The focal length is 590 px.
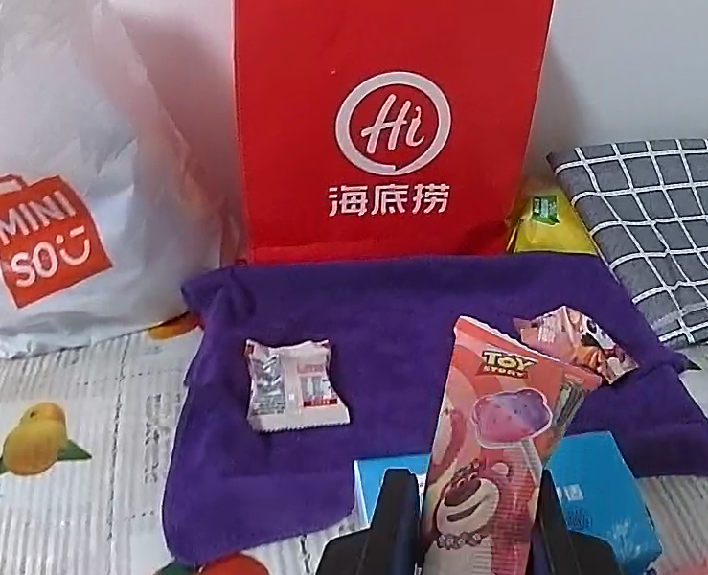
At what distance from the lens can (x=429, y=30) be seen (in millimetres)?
379

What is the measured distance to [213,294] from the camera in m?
0.454

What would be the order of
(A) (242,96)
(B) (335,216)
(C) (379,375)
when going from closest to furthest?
(A) (242,96), (C) (379,375), (B) (335,216)

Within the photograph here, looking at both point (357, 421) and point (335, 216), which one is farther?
point (335, 216)

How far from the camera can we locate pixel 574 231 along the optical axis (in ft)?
1.703

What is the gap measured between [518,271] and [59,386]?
1.297ft

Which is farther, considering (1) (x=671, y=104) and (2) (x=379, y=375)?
(1) (x=671, y=104)

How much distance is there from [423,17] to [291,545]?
34.9 cm

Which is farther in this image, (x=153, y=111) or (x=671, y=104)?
(x=671, y=104)

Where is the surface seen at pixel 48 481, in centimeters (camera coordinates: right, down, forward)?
(-21.6, 12.5, 35.2)

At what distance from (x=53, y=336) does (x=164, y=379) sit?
11.3 centimetres

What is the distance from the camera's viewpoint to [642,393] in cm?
40.7

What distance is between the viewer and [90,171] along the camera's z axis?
357mm

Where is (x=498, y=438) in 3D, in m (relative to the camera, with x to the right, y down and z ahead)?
(0.027, 0.028, 0.105)

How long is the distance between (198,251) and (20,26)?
234 millimetres

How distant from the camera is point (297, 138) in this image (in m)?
0.419

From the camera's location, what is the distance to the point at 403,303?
492mm

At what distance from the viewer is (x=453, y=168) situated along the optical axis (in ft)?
1.479

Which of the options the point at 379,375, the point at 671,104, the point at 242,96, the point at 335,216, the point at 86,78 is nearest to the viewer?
the point at 86,78

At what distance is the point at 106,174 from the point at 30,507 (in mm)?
224

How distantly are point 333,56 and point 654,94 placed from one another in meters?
0.383

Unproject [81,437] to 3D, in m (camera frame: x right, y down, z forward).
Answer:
(-0.200, 0.101, 0.384)

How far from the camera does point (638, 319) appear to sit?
0.441 m
